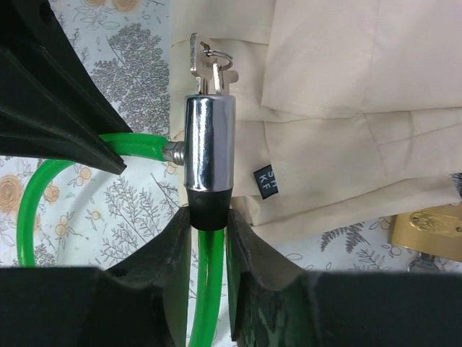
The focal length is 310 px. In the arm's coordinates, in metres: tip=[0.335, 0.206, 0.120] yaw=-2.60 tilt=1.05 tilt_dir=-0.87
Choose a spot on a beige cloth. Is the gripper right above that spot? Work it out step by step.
Beige cloth: pixel (351, 59)
Spot straight below the gripper: (209, 215)
Offset right in the image ~ 0.077 m
Offset up in the image ~ 0.099 m
Image right, in the arm's axes = (cos(yaw), sin(yaw)) = (cos(-2.60), sin(-2.60)) = (-0.857, -0.516)
Image up, in the arm's axes = (-sin(yaw), cos(yaw)) = (0.516, -0.857)
Move = offset right * image right + offset up * image up = 0.077 * (-0.857, -0.516) + 0.099 * (0.516, -0.857) = (-0.015, -0.125) m
Target = tip + move = (0.335, 0.206) + (-0.015, -0.125) = (0.320, 0.081) m
Length of the move = sqrt((-0.015)**2 + (-0.125)**2) = 0.126 m
Lined up (within 0.02 m)? 0.126 >= 0.02, so no
